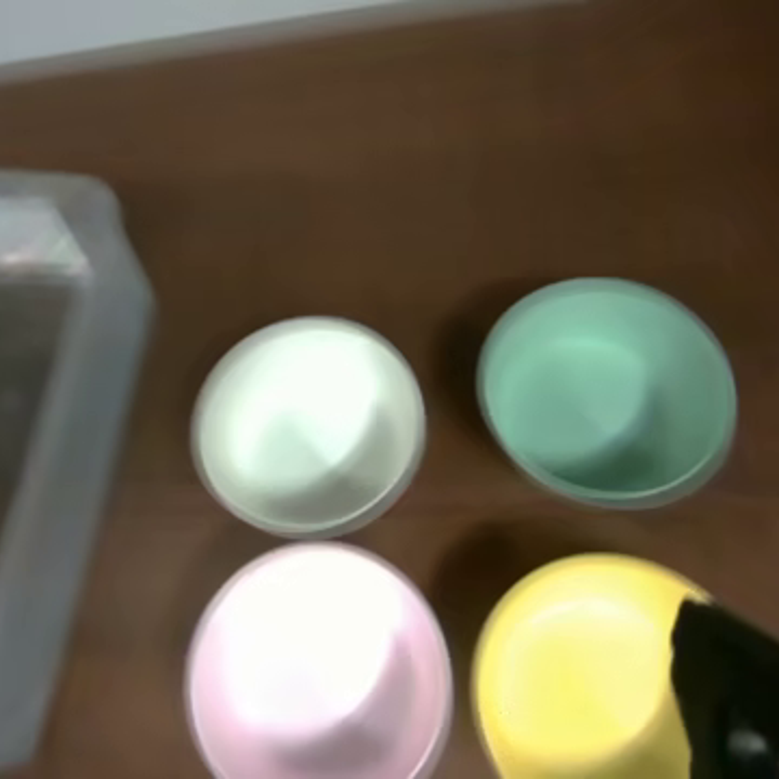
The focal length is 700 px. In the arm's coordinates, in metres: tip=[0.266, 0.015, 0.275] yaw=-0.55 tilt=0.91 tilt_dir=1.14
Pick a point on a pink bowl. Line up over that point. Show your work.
Pink bowl: at (319, 667)
Going straight down, the gripper lands at: (393, 720)
Offset right in the picture: about -0.038 m
Offset up in the picture: about 0.025 m
Picture right, in the arm's axes = (cos(yaw), sin(yaw)) = (cos(-0.55), sin(-0.55)) = (0.853, -0.523)
Picture up, in the arm's axes = (-sin(yaw), cos(yaw)) = (0.523, 0.853)
Move = offset right * picture right + offset up * picture up = -0.038 * (0.853, -0.523) + 0.025 * (0.523, 0.853) = (-0.019, 0.041) m
Goal = tip + move = (0.266, 0.015) + (-0.019, 0.041) = (0.247, 0.056) m
Distance to move = sqrt((-0.019)^2 + 0.041^2) = 0.045 m
Lined up to begin with (within 0.02 m)? 0.045 >= 0.02, so no
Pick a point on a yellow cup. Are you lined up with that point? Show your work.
Yellow cup: at (578, 717)
Going straight down, the gripper lands at: (393, 720)
Offset right in the picture: about 0.089 m
Offset up in the picture: about 0.001 m
Picture right, in the arm's axes = (cos(yaw), sin(yaw)) = (cos(-0.55), sin(-0.55)) = (0.853, -0.523)
Picture up, in the arm's axes = (-sin(yaw), cos(yaw)) = (0.523, 0.853)
Move = offset right * picture right + offset up * picture up = 0.089 * (0.853, -0.523) + 0.001 * (0.523, 0.853) = (0.076, -0.046) m
Goal = tip + move = (0.266, 0.015) + (0.076, -0.046) = (0.342, -0.031) m
Distance to move = sqrt(0.076^2 + (-0.046)^2) = 0.089 m
Lined up (within 0.02 m)? 0.089 >= 0.02, so no
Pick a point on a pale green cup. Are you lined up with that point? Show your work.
Pale green cup: at (606, 381)
Going straight down, the gripper lands at: (393, 720)
Offset right in the picture: about 0.132 m
Offset up in the picture: about 0.176 m
Picture right, in the arm's axes = (cos(yaw), sin(yaw)) = (cos(-0.55), sin(-0.55)) = (0.853, -0.523)
Picture up, in the arm's axes = (-sin(yaw), cos(yaw)) = (0.523, 0.853)
Move = offset right * picture right + offset up * picture up = 0.132 * (0.853, -0.523) + 0.176 * (0.523, 0.853) = (0.205, 0.081) m
Goal = tip + move = (0.266, 0.015) + (0.205, 0.081) = (0.471, 0.096) m
Distance to move = sqrt(0.205^2 + 0.081^2) = 0.220 m
Lined up (within 0.02 m)? 0.220 >= 0.02, so no
